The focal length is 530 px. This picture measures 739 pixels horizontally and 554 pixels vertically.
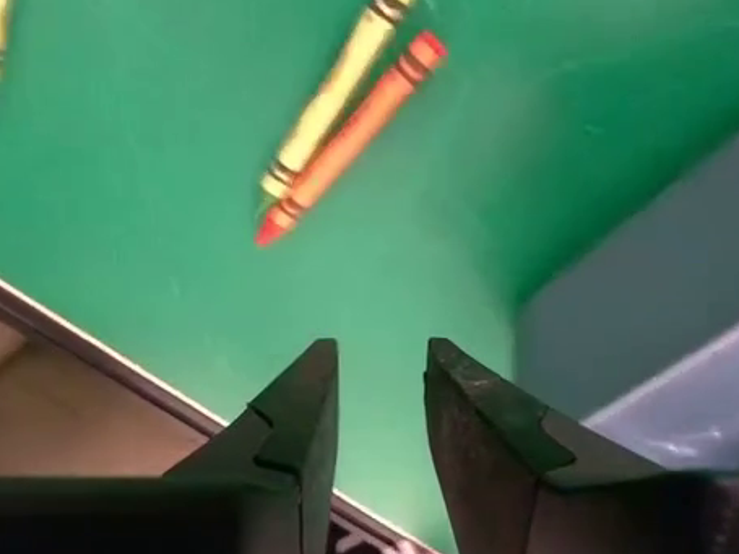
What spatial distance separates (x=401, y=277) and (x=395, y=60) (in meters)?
0.08

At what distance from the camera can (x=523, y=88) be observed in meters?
0.16

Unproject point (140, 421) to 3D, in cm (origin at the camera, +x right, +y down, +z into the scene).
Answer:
(-11.5, 7.2, 25.7)

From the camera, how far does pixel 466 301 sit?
0.677ft

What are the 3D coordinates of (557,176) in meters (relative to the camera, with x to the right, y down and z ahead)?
(0.062, -0.033, 0.177)

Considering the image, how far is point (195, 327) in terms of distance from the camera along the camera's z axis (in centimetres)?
22.4

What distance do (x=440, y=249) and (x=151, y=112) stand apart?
0.11 meters

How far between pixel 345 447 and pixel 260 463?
0.21 metres

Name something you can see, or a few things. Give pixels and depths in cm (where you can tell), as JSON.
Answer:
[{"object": "red crayon", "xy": [348, 140], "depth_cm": 16.9}, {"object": "yellow crayon", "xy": [343, 90], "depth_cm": 16.0}, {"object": "blue-grey bin", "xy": [704, 364]}]

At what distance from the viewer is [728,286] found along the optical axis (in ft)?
0.40

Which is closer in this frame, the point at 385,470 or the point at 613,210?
the point at 613,210

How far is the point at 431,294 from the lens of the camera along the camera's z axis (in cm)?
20.6

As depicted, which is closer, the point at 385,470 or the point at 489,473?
the point at 489,473

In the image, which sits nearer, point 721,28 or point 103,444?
point 721,28

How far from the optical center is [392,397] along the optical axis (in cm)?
23.8

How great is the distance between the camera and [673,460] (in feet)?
0.76

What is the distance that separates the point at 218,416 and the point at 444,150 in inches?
6.59

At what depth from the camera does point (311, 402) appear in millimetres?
76
